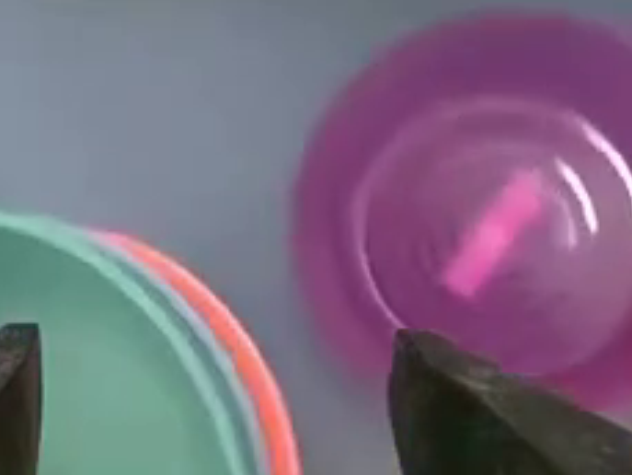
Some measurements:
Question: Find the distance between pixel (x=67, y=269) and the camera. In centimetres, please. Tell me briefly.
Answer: 22.9 cm from the camera.

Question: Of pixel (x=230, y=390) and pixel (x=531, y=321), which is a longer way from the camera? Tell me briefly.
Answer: Pixel (x=531, y=321) lies farther out.

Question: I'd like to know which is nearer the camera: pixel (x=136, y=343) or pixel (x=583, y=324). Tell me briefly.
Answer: Pixel (x=136, y=343) is in front.

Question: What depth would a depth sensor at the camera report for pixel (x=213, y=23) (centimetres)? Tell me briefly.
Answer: It's 34.1 cm away.

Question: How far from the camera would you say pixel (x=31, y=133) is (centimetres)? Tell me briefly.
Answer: The depth is 35.0 cm.

